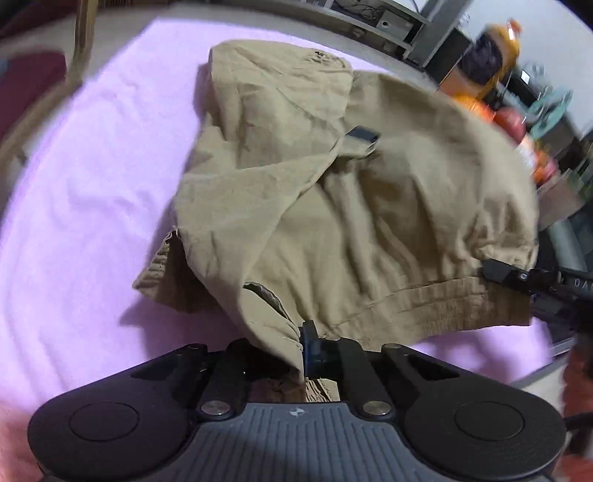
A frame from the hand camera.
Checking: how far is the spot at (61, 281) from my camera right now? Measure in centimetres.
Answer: Around 13.3 cm
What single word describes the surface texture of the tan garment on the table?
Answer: Wrinkled
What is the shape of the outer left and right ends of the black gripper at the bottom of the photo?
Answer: The outer ends of the gripper are rounded.
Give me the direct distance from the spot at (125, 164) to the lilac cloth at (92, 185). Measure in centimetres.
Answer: Around 3.2 cm
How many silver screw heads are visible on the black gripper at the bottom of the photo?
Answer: Two screw heads
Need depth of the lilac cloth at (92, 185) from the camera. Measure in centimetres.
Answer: Around 16.6 cm
